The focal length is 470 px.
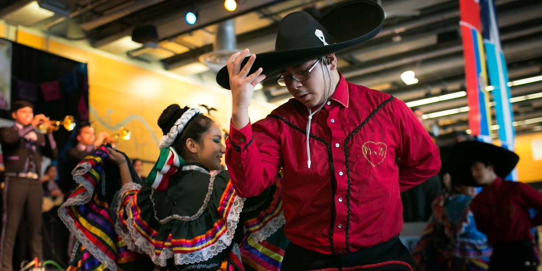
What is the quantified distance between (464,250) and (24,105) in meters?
5.23

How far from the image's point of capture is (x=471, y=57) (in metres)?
4.50

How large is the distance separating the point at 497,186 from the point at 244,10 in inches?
177

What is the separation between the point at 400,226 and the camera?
159 centimetres

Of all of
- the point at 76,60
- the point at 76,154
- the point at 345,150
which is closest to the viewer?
the point at 345,150

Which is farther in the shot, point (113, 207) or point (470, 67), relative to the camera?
point (470, 67)

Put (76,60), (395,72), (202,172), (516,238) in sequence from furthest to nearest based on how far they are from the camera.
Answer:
(395,72), (76,60), (516,238), (202,172)

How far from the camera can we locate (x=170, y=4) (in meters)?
7.42

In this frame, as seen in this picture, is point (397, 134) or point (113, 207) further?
point (113, 207)

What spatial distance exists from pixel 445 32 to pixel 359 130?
24.6ft

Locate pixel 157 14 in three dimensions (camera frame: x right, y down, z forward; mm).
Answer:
(-1885, -2004, 7766)

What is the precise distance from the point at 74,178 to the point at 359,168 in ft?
5.18

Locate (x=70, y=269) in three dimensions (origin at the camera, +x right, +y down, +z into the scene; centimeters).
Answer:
(-105, 71, 245)

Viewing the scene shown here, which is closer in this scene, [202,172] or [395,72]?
[202,172]

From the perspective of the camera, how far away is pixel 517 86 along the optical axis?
12.4 metres

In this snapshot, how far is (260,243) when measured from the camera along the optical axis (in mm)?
2203

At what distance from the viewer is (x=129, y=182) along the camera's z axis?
8.63 ft

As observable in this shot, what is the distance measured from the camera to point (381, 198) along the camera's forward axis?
4.92ft

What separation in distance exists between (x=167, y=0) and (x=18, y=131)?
3.03 m

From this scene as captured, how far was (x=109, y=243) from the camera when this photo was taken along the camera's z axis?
247cm

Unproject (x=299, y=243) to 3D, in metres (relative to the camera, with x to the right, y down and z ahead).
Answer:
(0.09, 0.36, 1.56)

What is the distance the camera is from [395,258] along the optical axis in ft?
4.95

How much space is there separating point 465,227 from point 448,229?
0.54 feet
